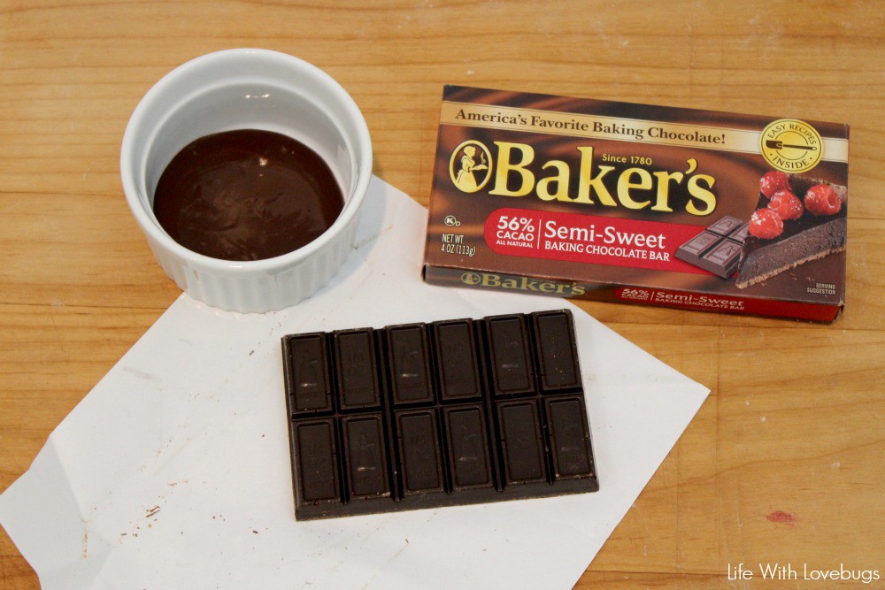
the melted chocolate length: 71 millimeters.
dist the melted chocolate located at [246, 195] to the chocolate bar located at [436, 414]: 109 millimeters.
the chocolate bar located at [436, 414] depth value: 499 millimeters.
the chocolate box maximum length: 162 millimeters.
